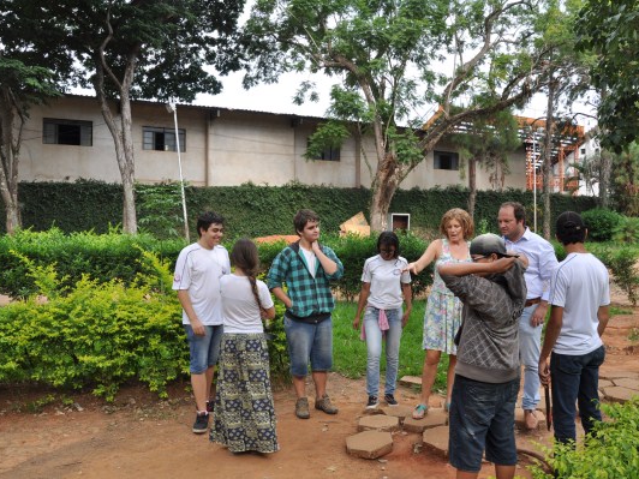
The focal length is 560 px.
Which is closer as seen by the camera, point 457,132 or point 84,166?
point 84,166

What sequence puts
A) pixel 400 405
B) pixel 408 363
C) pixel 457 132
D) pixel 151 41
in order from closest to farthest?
1. pixel 400 405
2. pixel 408 363
3. pixel 151 41
4. pixel 457 132

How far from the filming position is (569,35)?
17755 millimetres

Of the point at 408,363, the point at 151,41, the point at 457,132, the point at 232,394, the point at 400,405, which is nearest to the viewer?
the point at 232,394

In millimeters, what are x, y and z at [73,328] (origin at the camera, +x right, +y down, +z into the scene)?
(-2297, 831, 5222)

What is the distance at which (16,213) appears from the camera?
693 inches

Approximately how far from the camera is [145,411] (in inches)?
205

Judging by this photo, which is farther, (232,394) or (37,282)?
(37,282)

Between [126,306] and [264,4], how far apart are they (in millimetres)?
15946

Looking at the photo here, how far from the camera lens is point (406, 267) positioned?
4.88m

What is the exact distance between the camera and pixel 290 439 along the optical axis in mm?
4417

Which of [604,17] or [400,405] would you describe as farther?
[604,17]

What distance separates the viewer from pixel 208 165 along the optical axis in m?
22.5

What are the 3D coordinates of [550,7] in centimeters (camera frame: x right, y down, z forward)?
(775, -777, 1849)

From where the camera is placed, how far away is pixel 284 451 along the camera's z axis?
4.18 metres

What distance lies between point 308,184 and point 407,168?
5286 mm

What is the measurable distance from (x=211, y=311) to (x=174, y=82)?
18.5 meters

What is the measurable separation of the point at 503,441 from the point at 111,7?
17.9m

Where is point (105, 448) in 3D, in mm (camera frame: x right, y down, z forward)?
(-1682, 1640, 4378)

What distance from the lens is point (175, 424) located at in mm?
4880

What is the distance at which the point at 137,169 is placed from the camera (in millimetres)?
21437

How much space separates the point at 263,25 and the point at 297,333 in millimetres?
17326

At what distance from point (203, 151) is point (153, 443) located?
19142 millimetres
